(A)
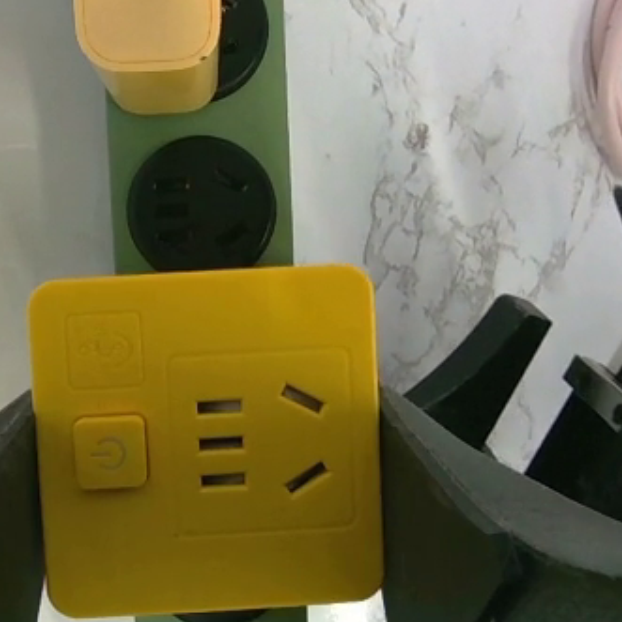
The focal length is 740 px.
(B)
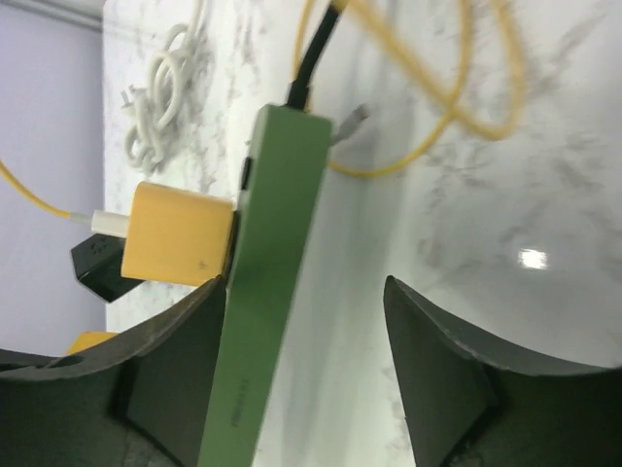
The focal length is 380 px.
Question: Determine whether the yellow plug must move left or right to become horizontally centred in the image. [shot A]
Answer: right

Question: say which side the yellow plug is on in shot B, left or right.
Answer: left

